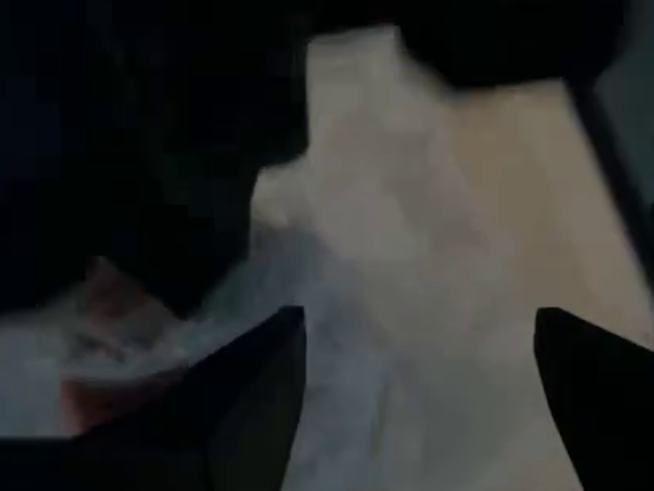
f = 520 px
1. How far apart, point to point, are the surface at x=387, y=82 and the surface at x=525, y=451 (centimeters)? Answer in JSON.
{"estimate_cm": 23.0}
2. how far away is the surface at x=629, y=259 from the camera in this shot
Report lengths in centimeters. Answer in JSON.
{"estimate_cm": 27.9}
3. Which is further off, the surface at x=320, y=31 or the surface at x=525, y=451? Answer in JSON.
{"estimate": "surface at x=525, y=451"}
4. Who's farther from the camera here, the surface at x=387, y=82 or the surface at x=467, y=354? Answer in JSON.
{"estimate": "surface at x=387, y=82"}
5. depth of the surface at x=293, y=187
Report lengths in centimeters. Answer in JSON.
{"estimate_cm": 30.4}
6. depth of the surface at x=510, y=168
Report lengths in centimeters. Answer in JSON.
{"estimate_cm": 30.3}
